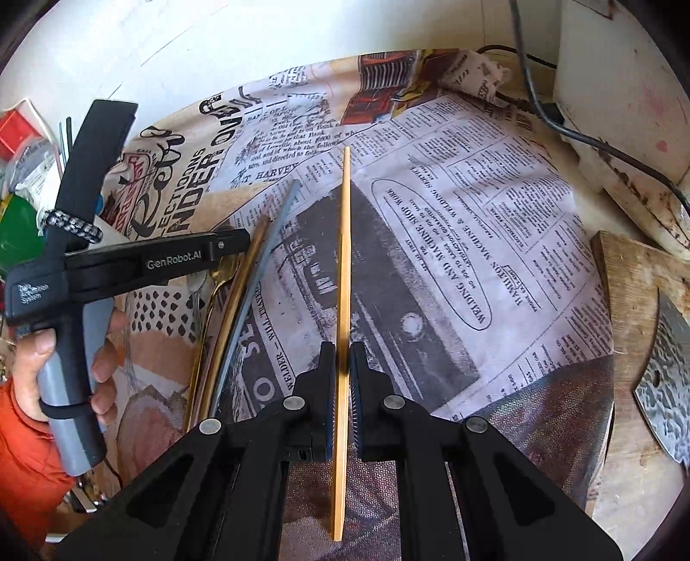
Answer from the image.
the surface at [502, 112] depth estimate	19.6 cm
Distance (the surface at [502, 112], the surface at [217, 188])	32.2 cm
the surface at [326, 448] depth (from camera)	6.2 cm
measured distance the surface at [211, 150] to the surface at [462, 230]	32.9 cm
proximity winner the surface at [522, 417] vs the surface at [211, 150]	the surface at [522, 417]
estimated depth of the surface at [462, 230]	16.3 cm
